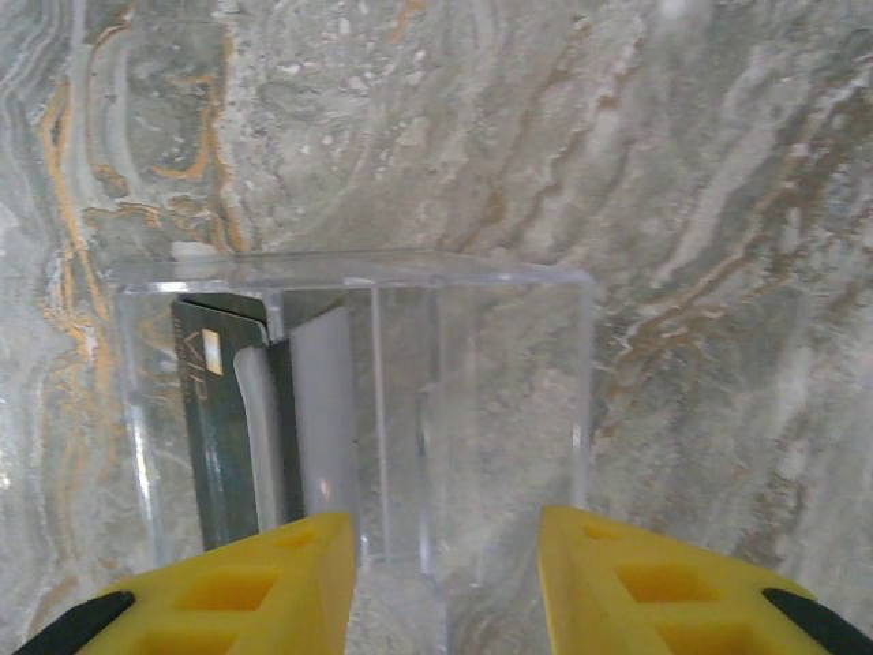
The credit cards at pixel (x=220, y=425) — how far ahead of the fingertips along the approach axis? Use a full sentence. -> Along the gripper's pointing direction, the credit cards at pixel (x=220, y=425) lies ahead of the fingertips by 4.5cm.
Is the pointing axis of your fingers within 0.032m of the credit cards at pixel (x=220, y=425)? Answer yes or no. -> No
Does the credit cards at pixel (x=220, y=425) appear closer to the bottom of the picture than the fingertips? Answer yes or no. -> No.
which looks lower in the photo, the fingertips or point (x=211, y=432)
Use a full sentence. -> In the photo, the fingertips appear lower than point (x=211, y=432).
